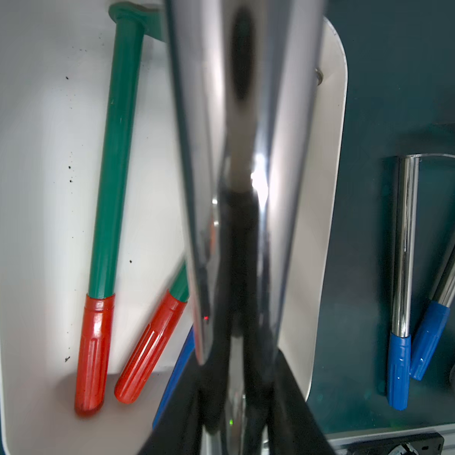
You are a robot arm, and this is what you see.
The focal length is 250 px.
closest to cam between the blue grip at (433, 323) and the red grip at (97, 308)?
The red grip.

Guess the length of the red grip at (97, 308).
10.9cm.

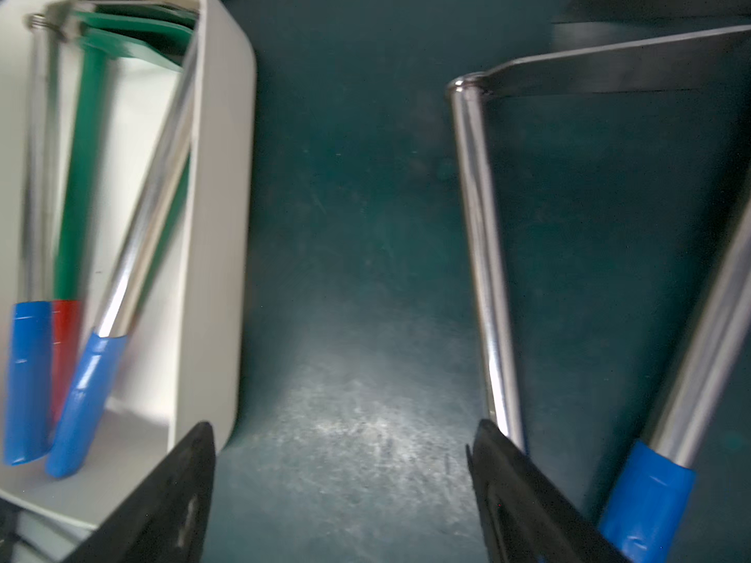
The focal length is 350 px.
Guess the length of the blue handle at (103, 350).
10.3cm.

